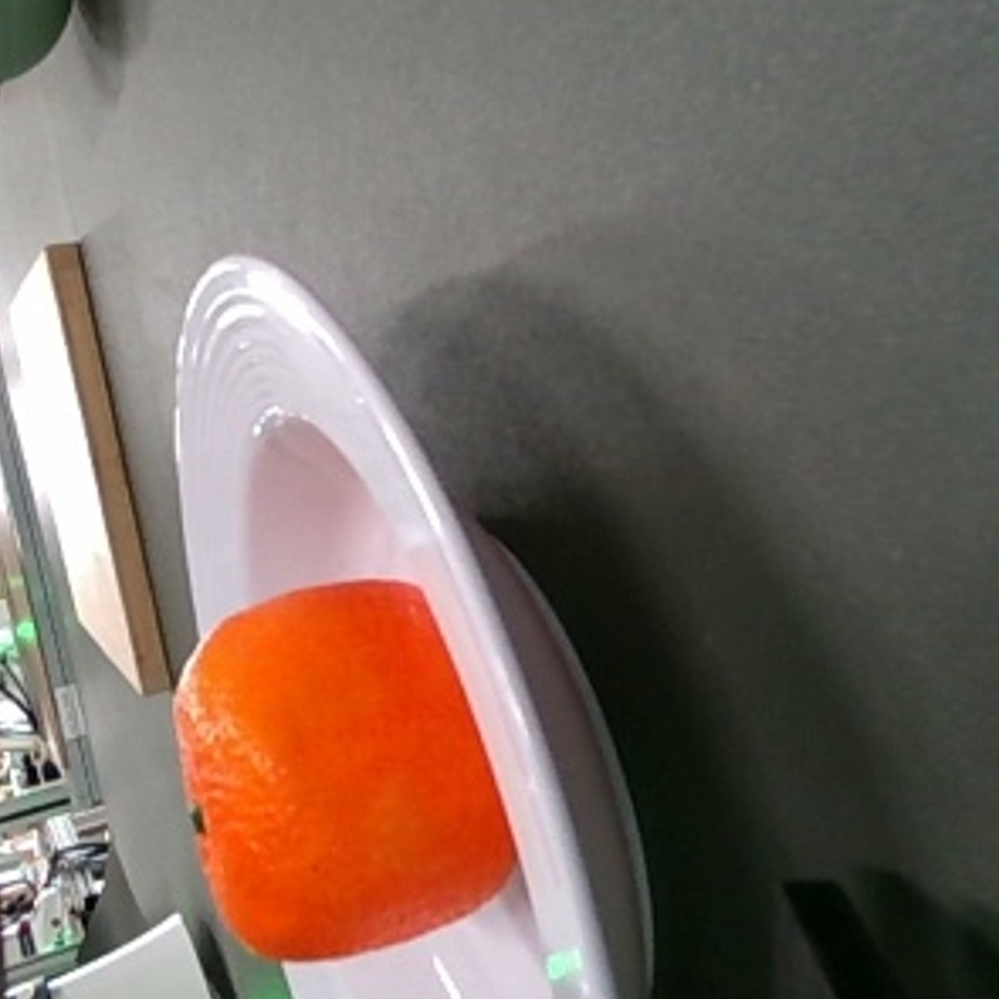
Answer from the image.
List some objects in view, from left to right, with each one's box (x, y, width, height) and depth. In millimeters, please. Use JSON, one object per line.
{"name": "wooden board", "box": [10, 244, 163, 450], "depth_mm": 754}
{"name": "orange fruit", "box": [173, 579, 342, 383], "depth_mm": 222}

